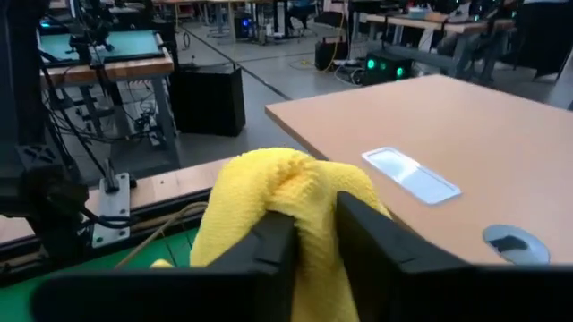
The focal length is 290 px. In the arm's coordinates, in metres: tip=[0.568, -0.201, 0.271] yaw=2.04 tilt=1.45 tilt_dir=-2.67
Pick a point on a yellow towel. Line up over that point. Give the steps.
Yellow towel: pixel (273, 179)
Going straight down, the gripper lands at: (313, 210)
Error right in the picture ≈ -0.014 m
Error up in the picture ≈ -0.011 m (measured parallel to the ground, though from here the point appears above the landing spot)
Picture right, in the arm's axes = (cos(yaw), sin(yaw)) = (cos(2.04), sin(2.04)) = (-0.452, 0.892)
Picture up, in the arm's axes = (-sin(yaw), cos(yaw)) = (-0.892, -0.452)
Move = error right · picture right + error up · picture up = -0.014 · (-0.452, 0.892) + (-0.011) · (-0.892, -0.452) = (0.016, -0.008) m
Target = tip + move = (0.568, -0.201) + (0.016, -0.008) = (0.584, -0.209) m
Distance to move = √(0.016² + (-0.008)²) = 0.018 m
Lined up to begin with (within 0.02 m)? 0.018 < 0.02, so yes
